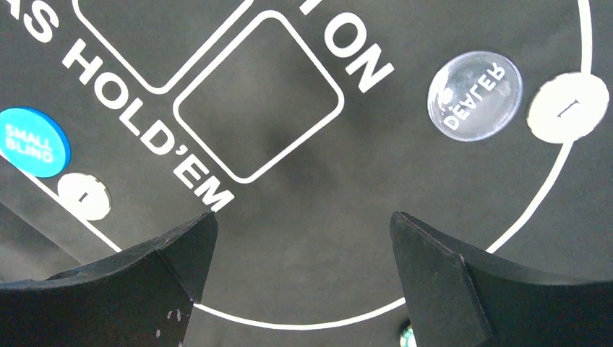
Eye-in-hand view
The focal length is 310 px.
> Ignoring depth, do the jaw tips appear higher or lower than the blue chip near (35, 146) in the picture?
The jaw tips are lower in the picture.
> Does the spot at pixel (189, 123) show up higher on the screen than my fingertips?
Yes.
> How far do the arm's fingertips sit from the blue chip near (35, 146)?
0.203 metres from the fingertips.
